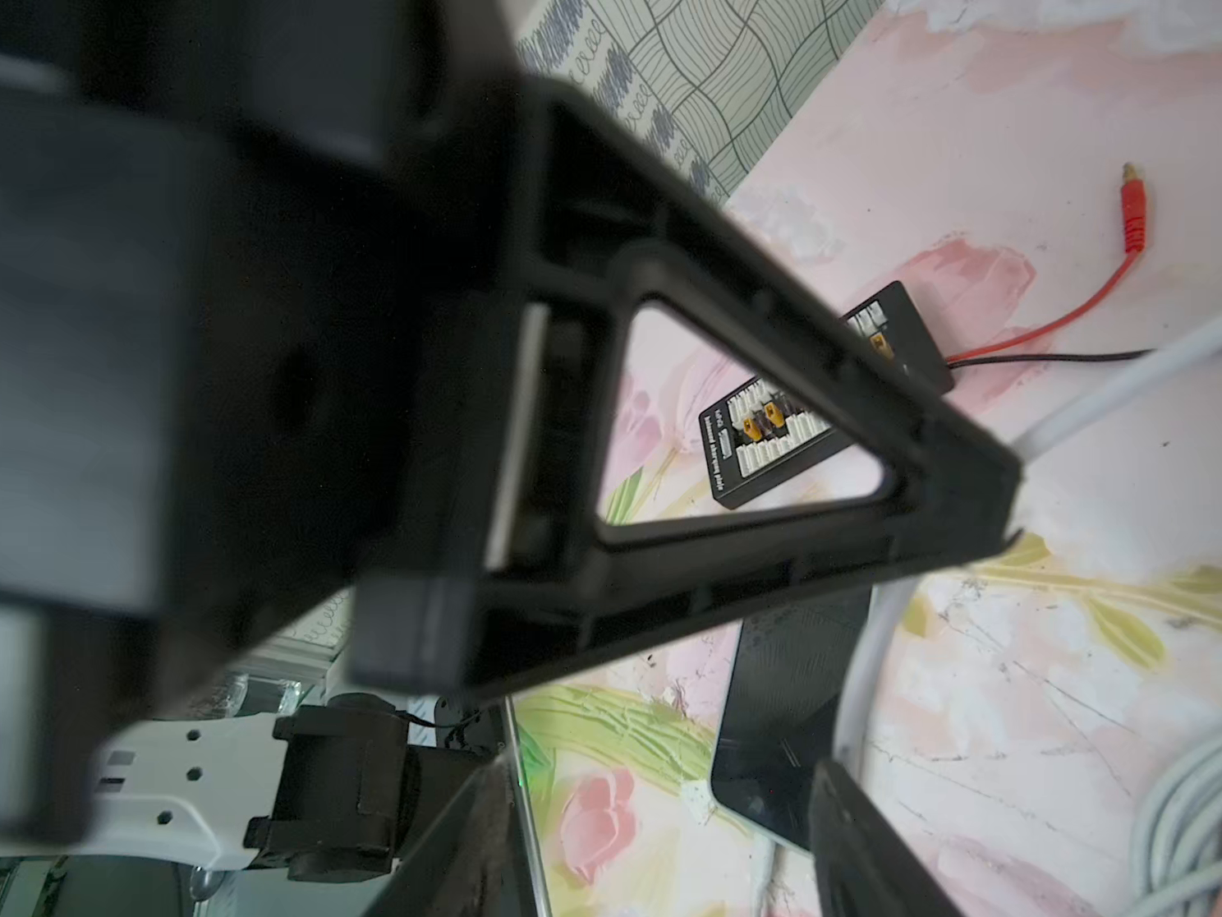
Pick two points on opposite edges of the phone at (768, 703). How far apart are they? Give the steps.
Physical span ≈ 5.7 cm
Endpoints: (727, 693), (833, 719)
Apparent span = √((833 - 727)² + (719 - 693)²) = 109 px
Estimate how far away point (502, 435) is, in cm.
5.6
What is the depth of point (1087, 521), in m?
0.226
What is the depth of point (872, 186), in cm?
37.4
